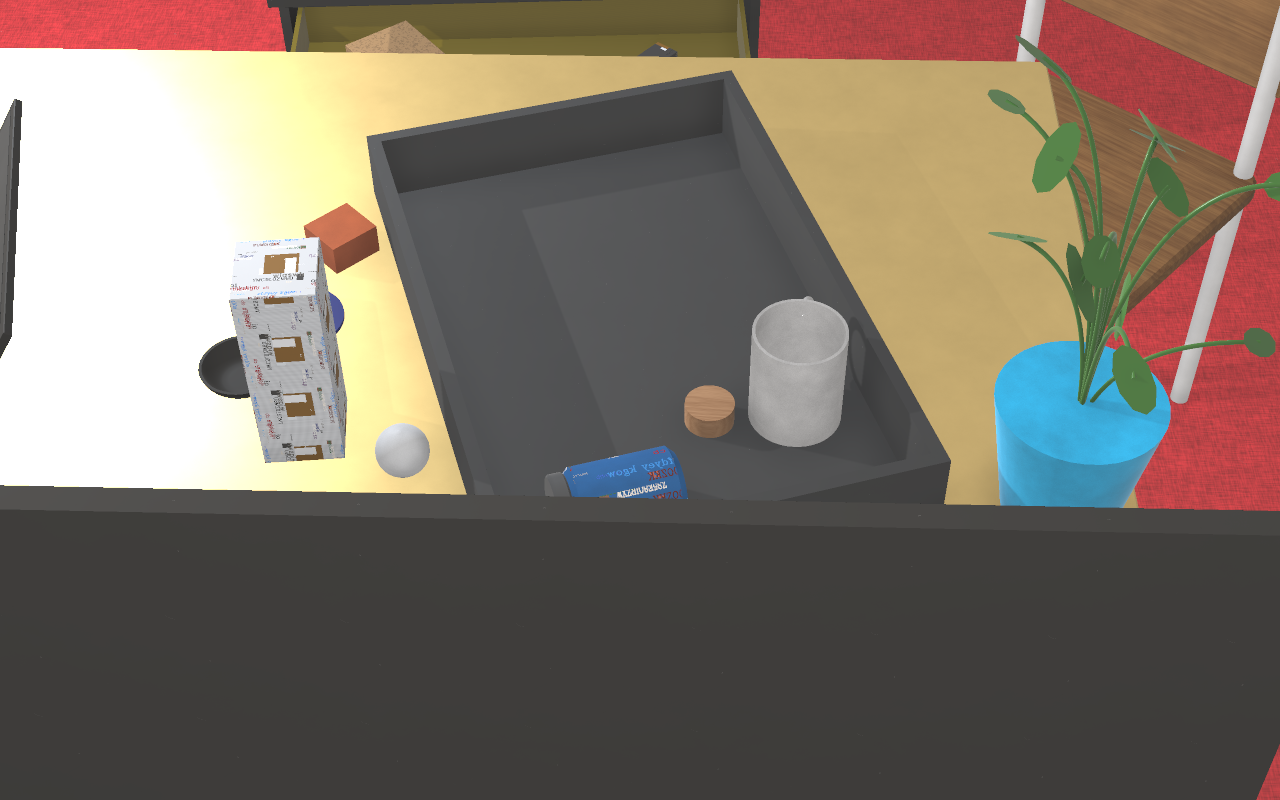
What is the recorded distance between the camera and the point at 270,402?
64.71 inches

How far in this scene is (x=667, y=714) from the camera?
1.281m

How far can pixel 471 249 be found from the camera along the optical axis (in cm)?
190.3

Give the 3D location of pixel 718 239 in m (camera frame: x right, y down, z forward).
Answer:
(0.081, -0.166, 1.912)

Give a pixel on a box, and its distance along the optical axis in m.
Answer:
(289, 348), 1.599 m

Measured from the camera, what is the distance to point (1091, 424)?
1.543m

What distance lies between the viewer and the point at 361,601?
47.30 inches

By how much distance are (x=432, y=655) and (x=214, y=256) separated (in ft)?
2.605

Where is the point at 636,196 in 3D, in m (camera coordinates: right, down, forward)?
(-0.004, -0.216, 1.962)

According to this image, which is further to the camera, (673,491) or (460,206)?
(460,206)

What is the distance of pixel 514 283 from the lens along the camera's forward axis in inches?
73.47

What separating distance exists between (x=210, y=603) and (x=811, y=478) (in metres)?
0.644

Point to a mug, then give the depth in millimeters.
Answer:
(797, 389), 1652 millimeters

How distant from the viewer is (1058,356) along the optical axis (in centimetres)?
160.1

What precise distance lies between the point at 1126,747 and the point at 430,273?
0.888 meters

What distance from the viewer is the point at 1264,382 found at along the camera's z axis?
3.011m

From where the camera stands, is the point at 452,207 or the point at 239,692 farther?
the point at 452,207

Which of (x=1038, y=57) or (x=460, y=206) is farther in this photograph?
(x=460, y=206)

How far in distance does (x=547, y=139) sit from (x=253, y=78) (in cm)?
38.5
